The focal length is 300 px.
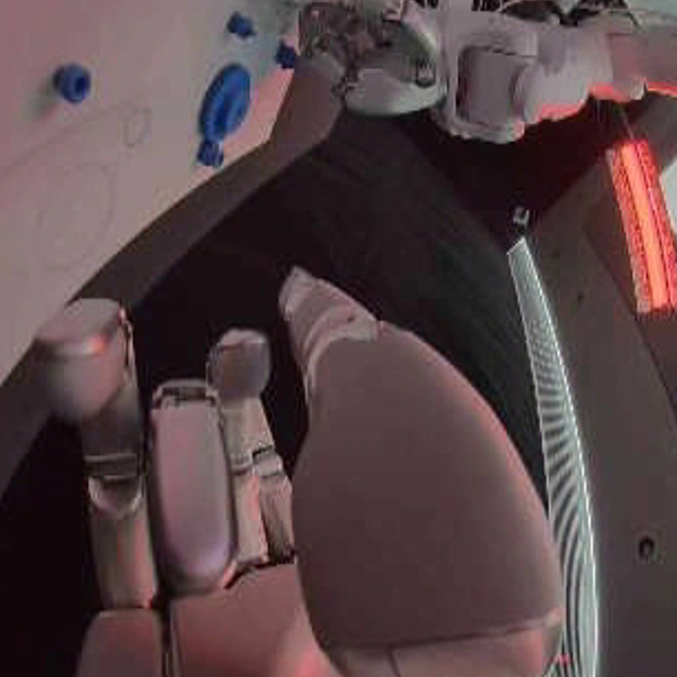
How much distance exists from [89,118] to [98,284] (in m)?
0.133

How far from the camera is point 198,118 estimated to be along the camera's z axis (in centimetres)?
21.7

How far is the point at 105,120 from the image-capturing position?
12.5 cm

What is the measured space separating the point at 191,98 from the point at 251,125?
0.138m

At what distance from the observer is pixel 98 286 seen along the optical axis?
0.685 feet

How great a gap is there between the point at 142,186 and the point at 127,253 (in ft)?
0.206

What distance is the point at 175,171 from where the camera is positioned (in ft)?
0.761

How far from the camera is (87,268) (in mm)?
175

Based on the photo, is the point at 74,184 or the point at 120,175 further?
the point at 120,175

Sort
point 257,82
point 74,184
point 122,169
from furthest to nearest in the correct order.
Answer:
point 257,82 → point 122,169 → point 74,184

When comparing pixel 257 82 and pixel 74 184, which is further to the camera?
pixel 257 82

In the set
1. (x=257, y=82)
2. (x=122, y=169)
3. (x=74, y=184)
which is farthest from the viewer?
(x=257, y=82)

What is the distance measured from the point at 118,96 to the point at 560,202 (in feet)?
10.784

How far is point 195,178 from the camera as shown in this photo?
0.889 feet

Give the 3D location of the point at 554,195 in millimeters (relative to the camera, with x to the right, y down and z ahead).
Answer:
(2027, -1134, 2322)

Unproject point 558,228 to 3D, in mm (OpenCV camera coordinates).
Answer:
(2005, -857, 2274)

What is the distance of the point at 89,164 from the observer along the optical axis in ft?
0.431

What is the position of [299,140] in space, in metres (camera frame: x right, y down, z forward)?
(-0.075, -0.327, 0.566)

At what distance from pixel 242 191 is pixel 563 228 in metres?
2.880

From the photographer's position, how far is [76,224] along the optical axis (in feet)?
0.470

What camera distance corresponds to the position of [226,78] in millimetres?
206

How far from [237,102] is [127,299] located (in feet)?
0.644
